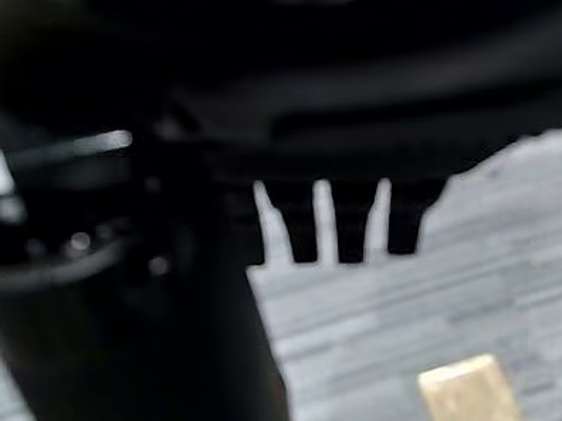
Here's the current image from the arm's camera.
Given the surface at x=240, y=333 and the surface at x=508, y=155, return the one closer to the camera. The surface at x=240, y=333
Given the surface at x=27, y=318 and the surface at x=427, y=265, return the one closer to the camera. The surface at x=27, y=318
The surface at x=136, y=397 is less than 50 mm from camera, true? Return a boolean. False
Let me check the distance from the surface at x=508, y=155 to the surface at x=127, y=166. 805 mm
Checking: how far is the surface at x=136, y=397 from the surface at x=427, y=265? 664 mm
